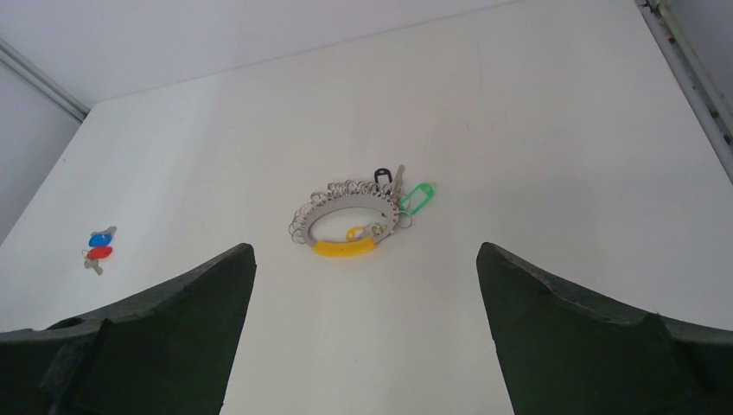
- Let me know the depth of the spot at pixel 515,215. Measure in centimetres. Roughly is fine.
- 41 centimetres
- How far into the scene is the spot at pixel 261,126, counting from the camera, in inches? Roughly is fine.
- 25 inches
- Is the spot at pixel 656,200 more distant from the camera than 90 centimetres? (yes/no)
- no
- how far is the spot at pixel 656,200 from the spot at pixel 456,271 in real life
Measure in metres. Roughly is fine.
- 0.21 metres
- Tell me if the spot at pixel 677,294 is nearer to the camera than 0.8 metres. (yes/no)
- yes
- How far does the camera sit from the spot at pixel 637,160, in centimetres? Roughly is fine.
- 40 centimetres
